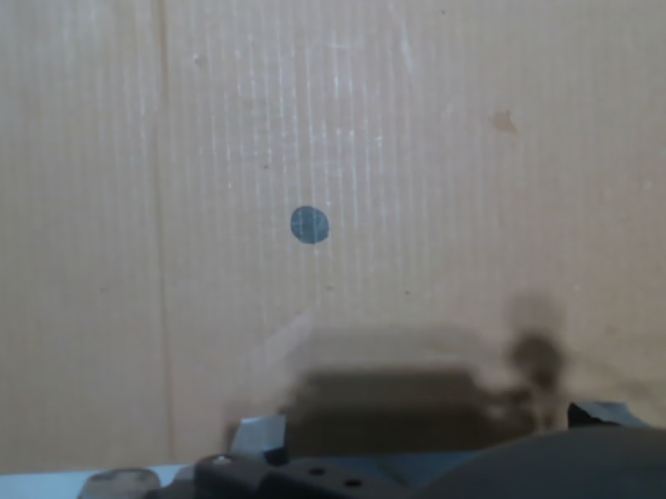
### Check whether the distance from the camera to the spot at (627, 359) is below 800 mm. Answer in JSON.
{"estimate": true}

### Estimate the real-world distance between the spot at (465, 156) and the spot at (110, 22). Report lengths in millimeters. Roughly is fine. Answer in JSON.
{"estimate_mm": 214}

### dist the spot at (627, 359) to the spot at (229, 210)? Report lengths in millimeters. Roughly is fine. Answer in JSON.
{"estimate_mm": 240}

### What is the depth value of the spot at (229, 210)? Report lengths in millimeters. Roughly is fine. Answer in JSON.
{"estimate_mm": 418}

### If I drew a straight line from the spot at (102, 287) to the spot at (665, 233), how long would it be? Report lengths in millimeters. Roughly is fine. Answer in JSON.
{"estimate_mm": 319}

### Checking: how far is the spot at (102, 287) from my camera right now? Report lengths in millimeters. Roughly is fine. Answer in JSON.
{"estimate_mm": 414}

